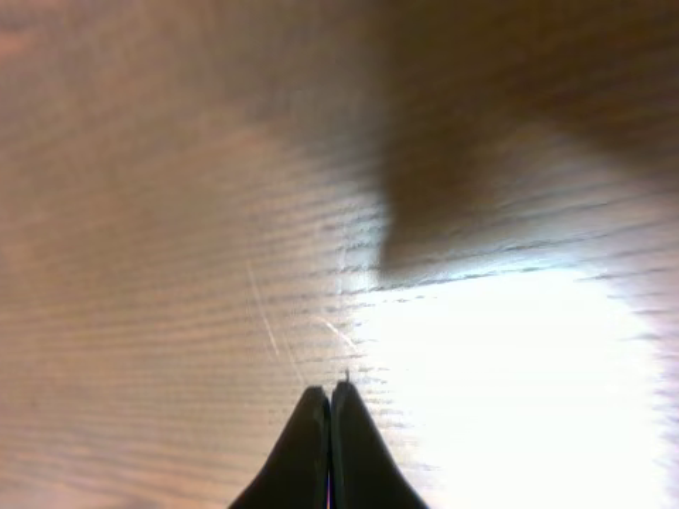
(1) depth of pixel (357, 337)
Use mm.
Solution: 121
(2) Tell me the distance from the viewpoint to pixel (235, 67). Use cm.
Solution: 10.2
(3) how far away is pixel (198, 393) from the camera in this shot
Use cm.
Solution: 15.4
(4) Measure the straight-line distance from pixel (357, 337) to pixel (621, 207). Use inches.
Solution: 2.6
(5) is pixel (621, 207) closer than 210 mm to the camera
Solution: yes
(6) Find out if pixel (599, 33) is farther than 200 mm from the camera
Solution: no
